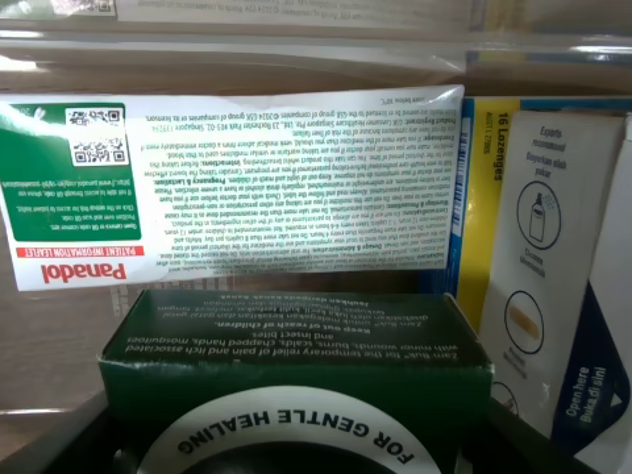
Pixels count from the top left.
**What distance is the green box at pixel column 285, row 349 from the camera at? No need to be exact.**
0.07 meters

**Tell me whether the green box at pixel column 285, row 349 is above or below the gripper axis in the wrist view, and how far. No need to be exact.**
up 0.03 meters

